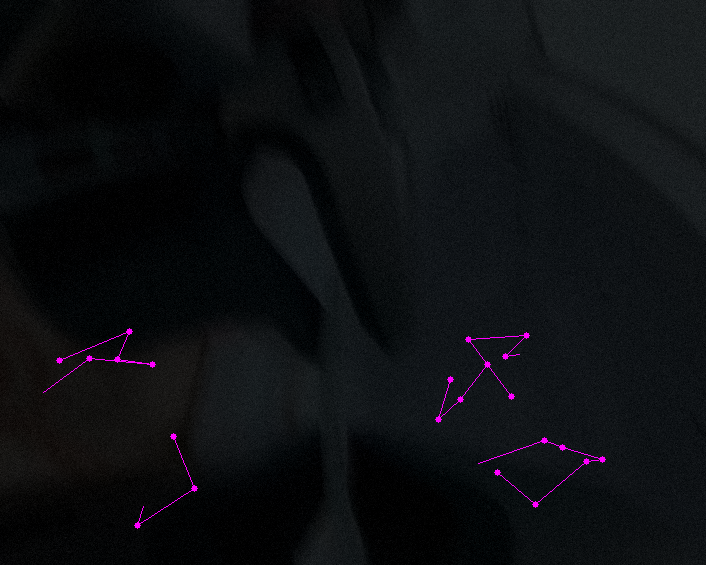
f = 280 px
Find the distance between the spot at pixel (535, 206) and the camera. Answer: 19.6 cm
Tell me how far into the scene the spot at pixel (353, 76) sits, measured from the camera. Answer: 7.0 cm
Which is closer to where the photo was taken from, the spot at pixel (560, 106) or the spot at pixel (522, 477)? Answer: The spot at pixel (522, 477)
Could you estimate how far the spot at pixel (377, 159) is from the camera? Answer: 8.2 cm
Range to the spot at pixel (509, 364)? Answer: 28.5 cm
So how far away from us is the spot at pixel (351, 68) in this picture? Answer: 6.9 cm
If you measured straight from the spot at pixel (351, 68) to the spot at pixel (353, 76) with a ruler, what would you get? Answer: 0.2 cm
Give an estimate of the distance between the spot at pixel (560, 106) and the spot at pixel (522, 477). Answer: 15.7 cm
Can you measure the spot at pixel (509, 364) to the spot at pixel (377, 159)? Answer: 28.9 cm
